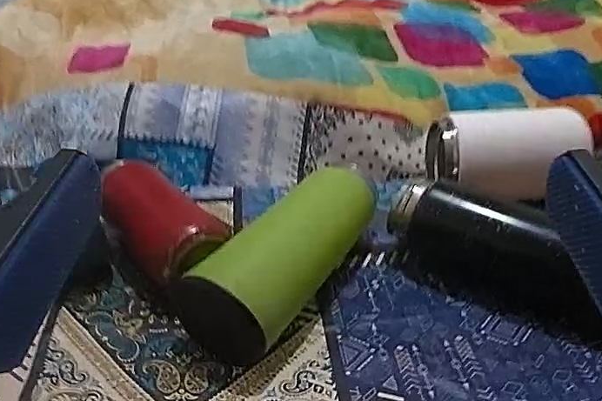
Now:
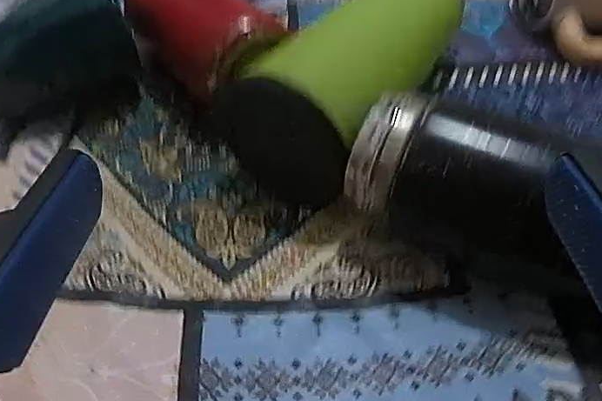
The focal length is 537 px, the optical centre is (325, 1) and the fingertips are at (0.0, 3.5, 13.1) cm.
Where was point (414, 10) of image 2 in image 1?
[328, 214]
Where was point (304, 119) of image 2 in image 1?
[235, 313]
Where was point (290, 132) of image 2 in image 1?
[224, 317]
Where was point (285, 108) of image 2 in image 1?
[221, 304]
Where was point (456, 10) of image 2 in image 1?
[368, 207]
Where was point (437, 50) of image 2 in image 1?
[350, 243]
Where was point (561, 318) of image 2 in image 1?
out of view
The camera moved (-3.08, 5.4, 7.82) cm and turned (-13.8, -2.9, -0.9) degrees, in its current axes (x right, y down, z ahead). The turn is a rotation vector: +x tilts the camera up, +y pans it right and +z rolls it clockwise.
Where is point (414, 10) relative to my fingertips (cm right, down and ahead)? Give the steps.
In image 1: (328, 214)
Lens distortion: too large to triangulate
Estimated depth: about 28.8 cm
Right of the camera = (x - centre x) * depth / focal length = (414 - 325) * 28.8 / 537 = 4.8 cm
Down from the camera = (y - centre y) * depth / focal length = (10 - 1) * 28.8 / 537 = 0.5 cm
From the fingertips = (right, down, depth) - fingertips = (4.8, 0.5, 28.8) - (0.0, 3.5, 13.1) = (4.8, -3.0, 15.7) cm
If I closed now, would that point be between the fingertips? no
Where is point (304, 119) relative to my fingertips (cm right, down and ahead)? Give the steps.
In image 1: (235, 313)
Lens distortion: too large to triangulate
Estimated depth: about 20.6 cm
Right of the camera = (x - centre x) * depth / focal length = (304 - 325) * 20.6 / 537 = -0.8 cm
Down from the camera = (y - centre y) * depth / focal length = (119 - 1) * 20.6 / 537 = 4.5 cm
From the fingertips = (right, down, depth) - fingertips = (-0.8, 4.5, 20.6) - (0.0, 3.5, 13.1) = (-0.8, 1.0, 7.5) cm
If I closed now, would that point be between the fingertips? no
